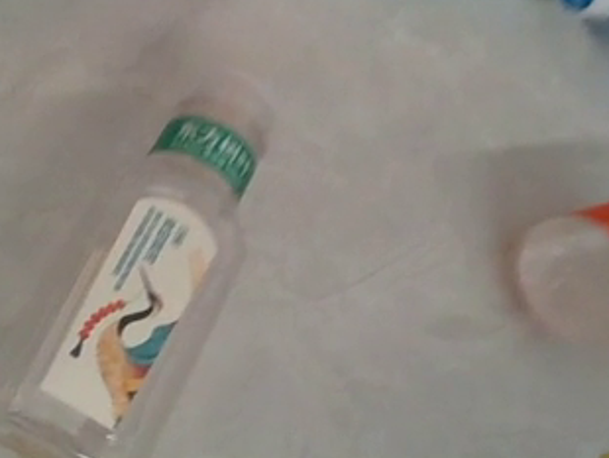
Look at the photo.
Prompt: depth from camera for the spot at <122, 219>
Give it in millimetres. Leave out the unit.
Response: 252

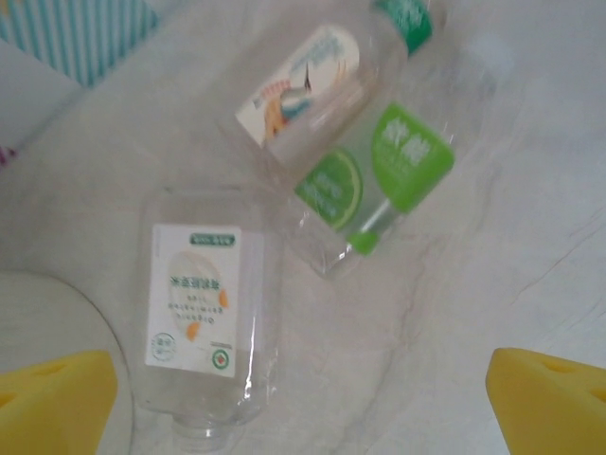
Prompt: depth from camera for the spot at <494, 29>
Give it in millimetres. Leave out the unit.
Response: 240

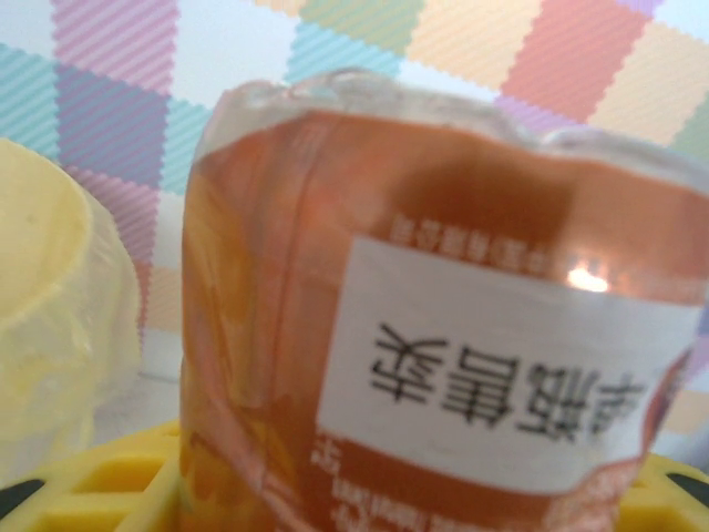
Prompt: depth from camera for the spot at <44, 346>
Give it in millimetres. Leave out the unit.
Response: 188

